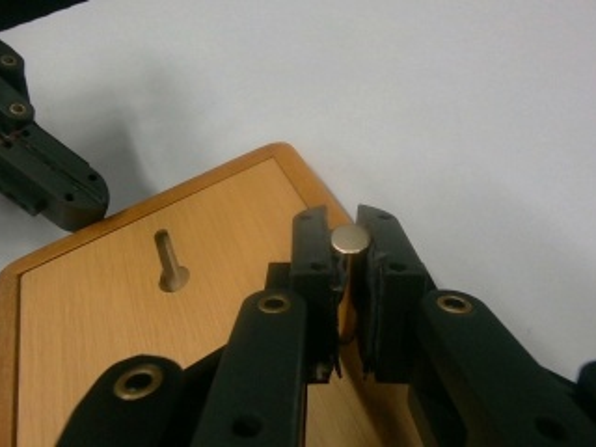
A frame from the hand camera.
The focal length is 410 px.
What's the depth to the spot at column 97, row 332?
(a) 3.3 inches
(b) 4.9 inches
(c) 7.3 inches
=> (b) 4.9 inches
What is the distance between the camera and the spot at column 112, row 142?
(a) 17.5 inches
(b) 8.8 inches
=> (b) 8.8 inches
How far apart are the spot at column 129, row 300 and the spot at column 25, row 170 in real space, point to point?
(a) 5.1 inches
(b) 2.4 inches
(c) 24.2 inches
(d) 11.2 inches
=> (b) 2.4 inches
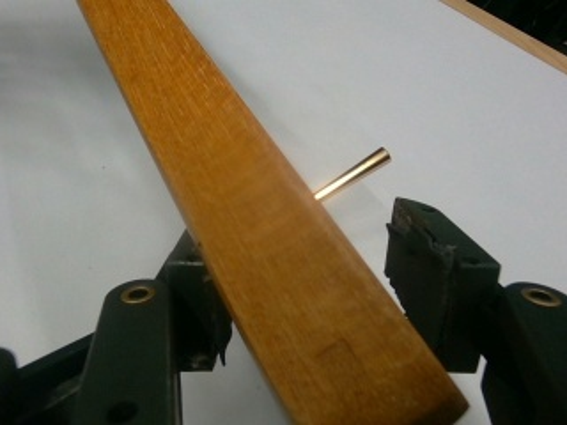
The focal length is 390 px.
What's the depth to the spot at column 302, row 153?
(a) 3.1 inches
(b) 9.0 inches
(c) 5.3 inches
=> (b) 9.0 inches
What is the distance between the camera and the spot at column 107, row 160?
(a) 8.1 inches
(b) 16.5 inches
=> (a) 8.1 inches
How far apart are the spot at column 541, row 303 and the spot at column 504, row 399 in real space, point to point?
(a) 1.5 inches
(b) 3.1 inches
(c) 0.7 inches
=> (c) 0.7 inches
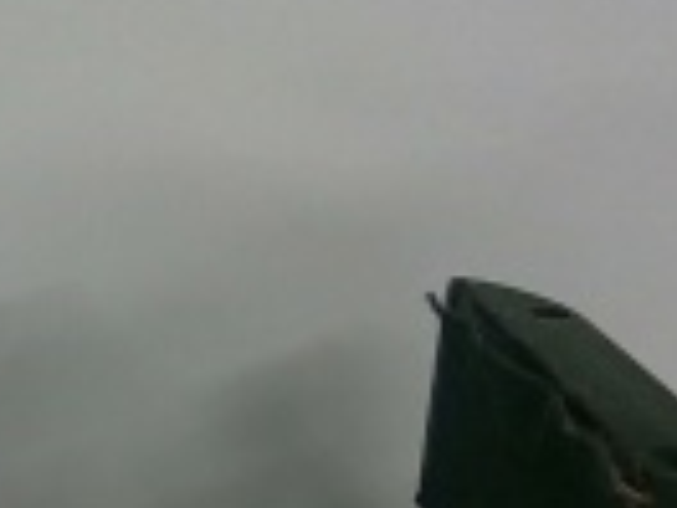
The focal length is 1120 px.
What's the depth to the spot at column 305, row 156?
(a) 11.2 inches
(b) 5.4 inches
(c) 23.3 inches
=> (b) 5.4 inches
What is the distance between the camera and the spot at column 515, row 130?
(a) 3.2 inches
(b) 5.7 inches
(c) 1.8 inches
=> (b) 5.7 inches
How far apart are the spot at column 305, row 156 and the spot at column 500, row 64 in real space, point to point?
(a) 1.2 inches
(b) 2.0 inches
=> (a) 1.2 inches
